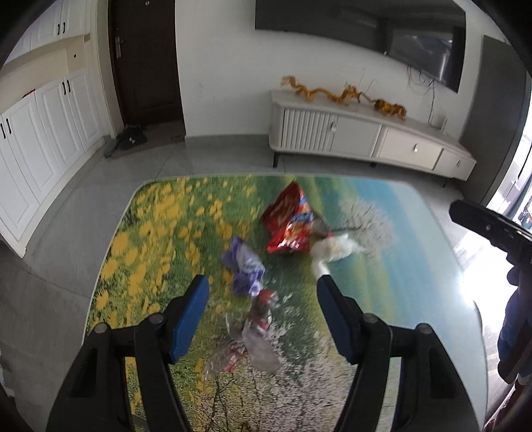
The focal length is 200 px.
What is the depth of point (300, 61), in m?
0.900
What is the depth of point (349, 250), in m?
0.224
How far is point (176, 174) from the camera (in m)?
1.145
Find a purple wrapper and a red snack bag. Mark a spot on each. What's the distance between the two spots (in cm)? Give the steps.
Purple wrapper: pixel (239, 258), depth ~ 21.7 cm
Red snack bag: pixel (289, 218), depth ~ 22.7 cm
Offset in the image plane ~ 7.0 cm
Depth offset = 22.7 - 21.7 = 1.0 cm
Straight-line distance = sqrt(offset in the image plane**2 + depth offset**2) = sqrt(7.0**2 + 1.0**2) = 7.1 cm
